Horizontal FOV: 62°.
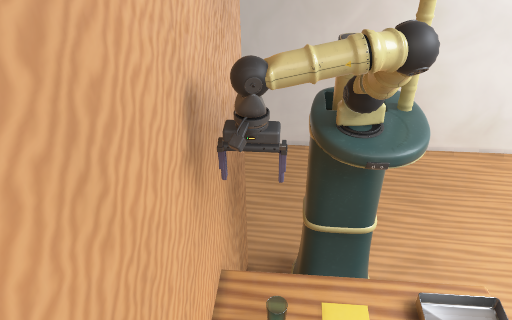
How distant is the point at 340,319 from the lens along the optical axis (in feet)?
3.827

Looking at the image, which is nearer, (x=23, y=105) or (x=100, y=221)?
(x=23, y=105)

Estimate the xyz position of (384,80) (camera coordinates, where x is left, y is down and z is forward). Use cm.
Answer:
(-28.2, -17.4, 92.7)

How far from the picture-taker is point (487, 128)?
301.9cm

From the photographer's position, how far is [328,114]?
4.316ft

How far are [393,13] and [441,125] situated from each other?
3.016 feet

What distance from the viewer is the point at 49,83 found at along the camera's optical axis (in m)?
0.341

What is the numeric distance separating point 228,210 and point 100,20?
1.045 metres

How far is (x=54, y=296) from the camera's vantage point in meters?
0.362

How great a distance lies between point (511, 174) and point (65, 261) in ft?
10.494

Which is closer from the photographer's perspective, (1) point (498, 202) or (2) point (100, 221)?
(2) point (100, 221)

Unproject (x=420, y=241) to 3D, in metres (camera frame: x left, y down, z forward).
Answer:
(-0.945, 0.468, 2.431)

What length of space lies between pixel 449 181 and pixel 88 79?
9.445 ft

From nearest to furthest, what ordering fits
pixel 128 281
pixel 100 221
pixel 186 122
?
1. pixel 100 221
2. pixel 128 281
3. pixel 186 122

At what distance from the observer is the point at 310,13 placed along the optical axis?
2.657 meters

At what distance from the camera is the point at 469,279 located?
221.2 centimetres

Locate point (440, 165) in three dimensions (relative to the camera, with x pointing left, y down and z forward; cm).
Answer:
(-131.6, 3.9, 301.6)

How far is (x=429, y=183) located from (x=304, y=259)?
1519mm

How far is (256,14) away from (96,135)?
2.440 metres

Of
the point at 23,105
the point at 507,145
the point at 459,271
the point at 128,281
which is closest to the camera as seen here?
the point at 23,105

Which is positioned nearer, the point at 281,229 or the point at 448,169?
the point at 281,229

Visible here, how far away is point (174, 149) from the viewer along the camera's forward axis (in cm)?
72.1

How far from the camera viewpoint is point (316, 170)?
145.6 cm
